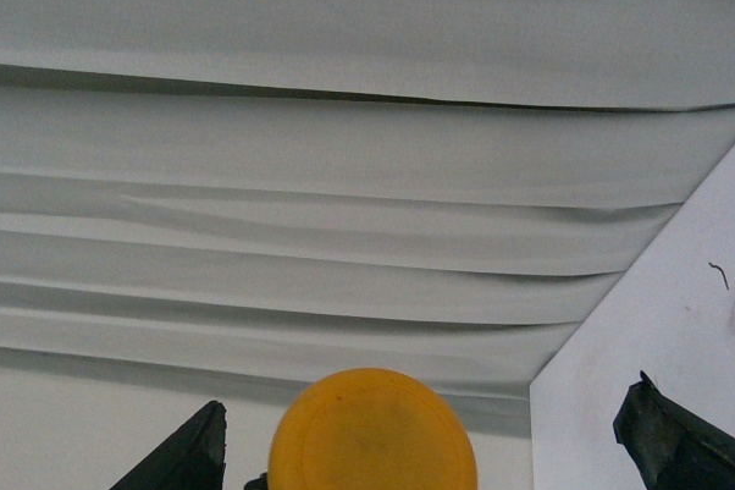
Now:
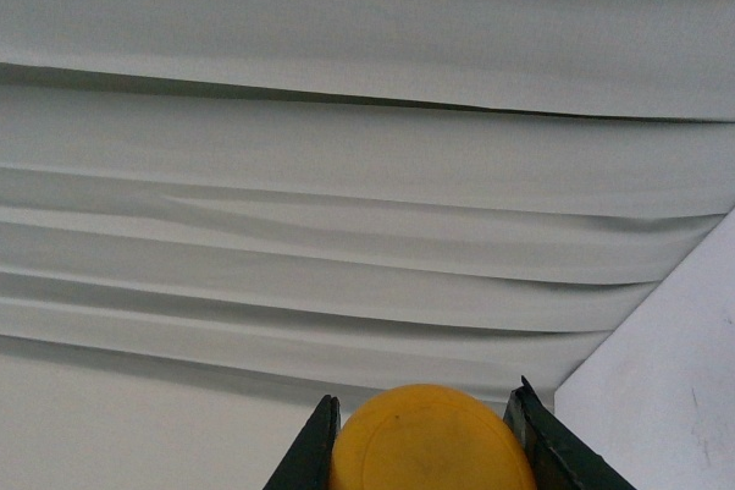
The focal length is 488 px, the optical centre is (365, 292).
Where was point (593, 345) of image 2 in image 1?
[564, 336]
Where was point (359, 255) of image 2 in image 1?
[328, 252]
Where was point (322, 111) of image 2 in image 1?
[283, 106]
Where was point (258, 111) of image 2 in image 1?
[218, 107]
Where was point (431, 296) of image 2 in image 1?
[402, 291]
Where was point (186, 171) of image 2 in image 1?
[148, 169]
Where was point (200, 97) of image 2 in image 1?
[159, 93]
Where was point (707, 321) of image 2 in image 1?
[669, 309]
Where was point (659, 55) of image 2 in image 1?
[609, 47]
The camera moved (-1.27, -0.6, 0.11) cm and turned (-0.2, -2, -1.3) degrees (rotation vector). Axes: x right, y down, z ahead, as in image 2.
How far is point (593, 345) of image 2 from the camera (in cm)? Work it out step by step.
Same point in image 1: (564, 336)
Lens distortion: small
Without the rotation = (564, 336) rotated by (0.2, 2, 1.3) degrees = (583, 340)
Disparity in x = 583 - 593 = -10 px
Pixels from centre = 583 - 365 = 218 px
Depth = (focal length × move right - pixels from centre × move ahead) / disparity = (488 × (-1.27) - 218 × 0.11) / (-10) = (-619.76 - 23.98) / (-10) = -643.74 / (-10) = 64.4 cm
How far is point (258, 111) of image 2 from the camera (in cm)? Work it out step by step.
Same point in image 1: (218, 107)
Lens distortion: small
Without the rotation = (218, 107) rotated by (0.2, 2, 1.3) degrees = (240, 104)
Disparity in x = 240 - 258 = -18 px
Pixels from centre = 240 - 365 = -125 px
Depth = (focal length × move right - pixels from centre × move ahead) / disparity = (488 × (-1.27) - (-125) × 0.11) / (-18) = (-619.76 - (-13.75)) / (-18) = -606.01 / (-18) = 33.7 cm
